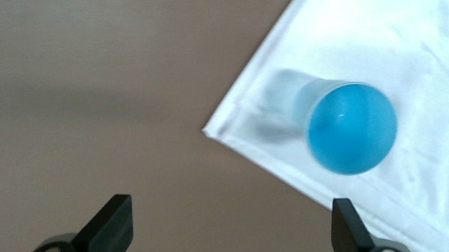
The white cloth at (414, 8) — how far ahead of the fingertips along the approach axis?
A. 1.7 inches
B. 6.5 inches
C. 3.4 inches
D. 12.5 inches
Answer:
B.
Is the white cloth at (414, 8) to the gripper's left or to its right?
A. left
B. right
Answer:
B.
